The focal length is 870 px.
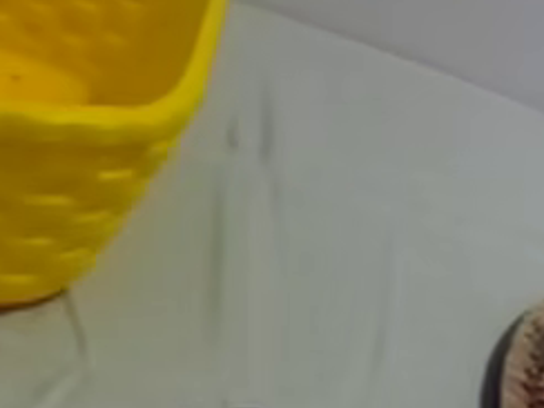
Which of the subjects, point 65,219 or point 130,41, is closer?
point 65,219

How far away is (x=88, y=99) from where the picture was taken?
1.665ft

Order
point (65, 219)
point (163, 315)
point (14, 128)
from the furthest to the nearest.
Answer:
point (163, 315)
point (65, 219)
point (14, 128)

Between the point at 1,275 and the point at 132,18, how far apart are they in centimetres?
20.6

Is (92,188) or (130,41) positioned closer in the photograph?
(92,188)

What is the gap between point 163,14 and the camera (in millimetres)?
479

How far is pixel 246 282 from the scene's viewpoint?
0.446m

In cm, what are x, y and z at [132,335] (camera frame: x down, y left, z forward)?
(6.0, 6.4, 38.9)

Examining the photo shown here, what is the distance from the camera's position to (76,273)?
0.378m

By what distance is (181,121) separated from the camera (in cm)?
32.7

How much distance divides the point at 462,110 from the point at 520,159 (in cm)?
7.1

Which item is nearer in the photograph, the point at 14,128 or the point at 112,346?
the point at 14,128

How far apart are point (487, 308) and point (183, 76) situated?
0.820 ft

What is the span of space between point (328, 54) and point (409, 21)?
8.8 centimetres

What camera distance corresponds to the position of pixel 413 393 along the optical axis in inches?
16.40

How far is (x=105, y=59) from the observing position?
0.512 metres

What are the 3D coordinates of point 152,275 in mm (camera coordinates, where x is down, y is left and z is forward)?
(35, 59, 427)

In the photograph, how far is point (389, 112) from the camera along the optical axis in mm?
664

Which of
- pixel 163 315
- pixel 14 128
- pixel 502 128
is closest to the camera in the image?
pixel 14 128

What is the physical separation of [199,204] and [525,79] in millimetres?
415

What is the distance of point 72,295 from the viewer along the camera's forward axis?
397 millimetres

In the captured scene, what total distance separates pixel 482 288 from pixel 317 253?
10.7 cm

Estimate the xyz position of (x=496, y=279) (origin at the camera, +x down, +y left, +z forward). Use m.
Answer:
(0.045, -0.140, 0.525)
